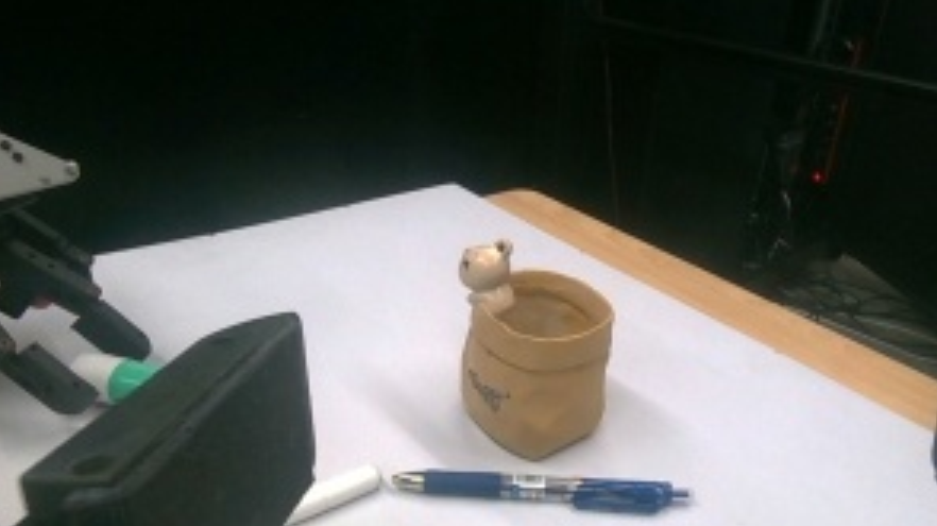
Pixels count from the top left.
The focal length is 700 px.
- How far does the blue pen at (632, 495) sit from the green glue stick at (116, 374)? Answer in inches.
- 11.1 inches.
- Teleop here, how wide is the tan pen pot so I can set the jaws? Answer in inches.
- 3.0 inches.
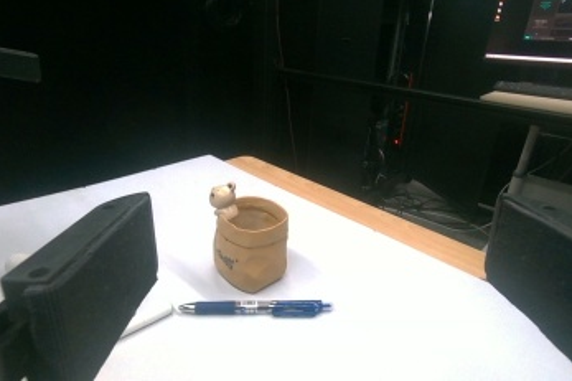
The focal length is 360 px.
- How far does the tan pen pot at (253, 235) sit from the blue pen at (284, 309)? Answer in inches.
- 3.1 inches.
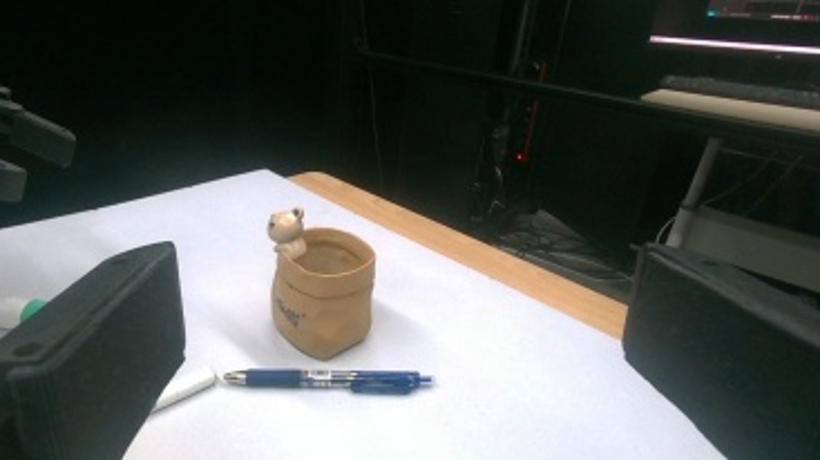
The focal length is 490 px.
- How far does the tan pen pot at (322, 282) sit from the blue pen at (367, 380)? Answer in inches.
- 3.1 inches.
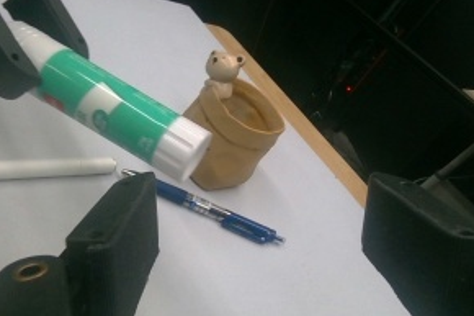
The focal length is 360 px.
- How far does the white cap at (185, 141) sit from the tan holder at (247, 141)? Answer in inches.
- 5.8 inches.
